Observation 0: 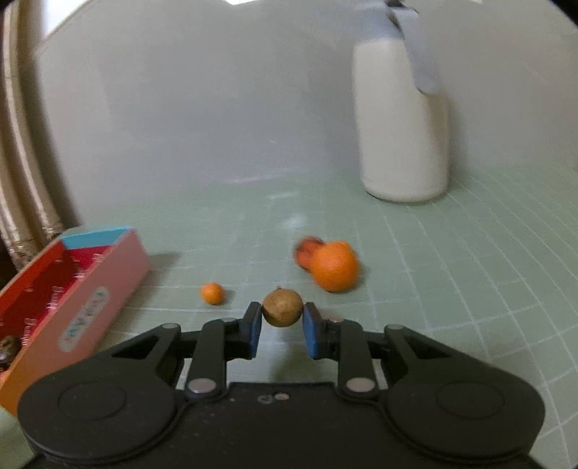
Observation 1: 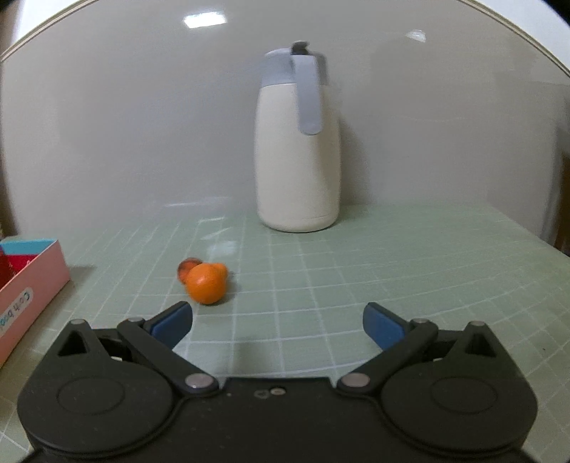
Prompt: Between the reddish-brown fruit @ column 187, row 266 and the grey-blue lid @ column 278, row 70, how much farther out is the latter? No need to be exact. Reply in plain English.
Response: Along the optical axis, the grey-blue lid @ column 278, row 70 is offset behind the reddish-brown fruit @ column 187, row 266 by 4 cm.

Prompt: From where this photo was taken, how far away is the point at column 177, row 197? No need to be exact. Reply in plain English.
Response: In camera coordinates, the point at column 177, row 197 has a depth of 48 cm.

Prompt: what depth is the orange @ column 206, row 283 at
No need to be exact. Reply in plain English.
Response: The camera is separated from the orange @ column 206, row 283 by 23 cm.

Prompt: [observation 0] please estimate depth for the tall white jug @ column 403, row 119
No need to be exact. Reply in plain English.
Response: As far as I can tell, the tall white jug @ column 403, row 119 is 26 cm from the camera.

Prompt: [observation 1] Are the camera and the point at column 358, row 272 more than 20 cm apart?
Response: yes

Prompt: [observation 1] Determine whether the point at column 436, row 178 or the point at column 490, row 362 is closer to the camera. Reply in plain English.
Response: Of the point at column 436, row 178 and the point at column 490, row 362, the shallower in depth is the point at column 490, row 362.

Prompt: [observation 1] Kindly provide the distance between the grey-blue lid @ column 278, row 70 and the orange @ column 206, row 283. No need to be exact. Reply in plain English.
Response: A straight line from the grey-blue lid @ column 278, row 70 to the orange @ column 206, row 283 would be 28 cm long.

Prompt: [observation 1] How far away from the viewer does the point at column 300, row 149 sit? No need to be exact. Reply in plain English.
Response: From where the picture was taken, the point at column 300, row 149 is about 33 cm away.

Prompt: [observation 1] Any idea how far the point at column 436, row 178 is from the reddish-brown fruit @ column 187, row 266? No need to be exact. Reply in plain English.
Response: The estimated distance from the reddish-brown fruit @ column 187, row 266 to the point at column 436, row 178 is 52 cm.

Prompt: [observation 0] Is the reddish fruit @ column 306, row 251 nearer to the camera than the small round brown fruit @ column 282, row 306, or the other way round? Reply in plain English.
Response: Of the small round brown fruit @ column 282, row 306 and the reddish fruit @ column 306, row 251, the shallower in depth is the small round brown fruit.

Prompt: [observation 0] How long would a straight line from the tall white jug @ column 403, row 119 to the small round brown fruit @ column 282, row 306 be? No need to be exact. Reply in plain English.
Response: From the tall white jug @ column 403, row 119 to the small round brown fruit @ column 282, row 306 it is 26 cm.

